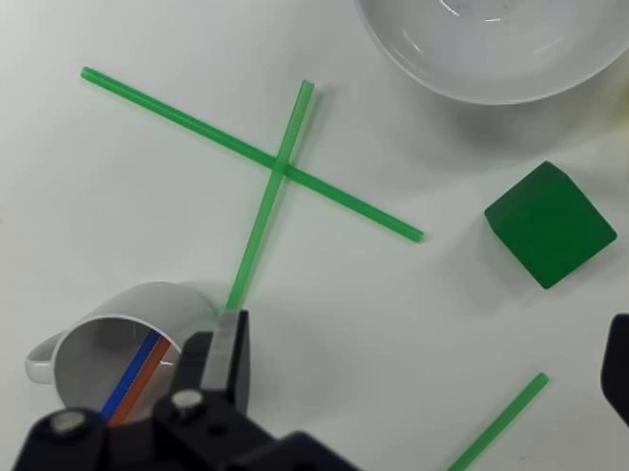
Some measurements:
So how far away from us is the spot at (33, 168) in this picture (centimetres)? 46.1cm
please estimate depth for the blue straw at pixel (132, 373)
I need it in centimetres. 42.2cm
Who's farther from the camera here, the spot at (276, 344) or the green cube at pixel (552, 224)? the spot at (276, 344)
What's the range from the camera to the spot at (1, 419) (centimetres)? 52.2cm
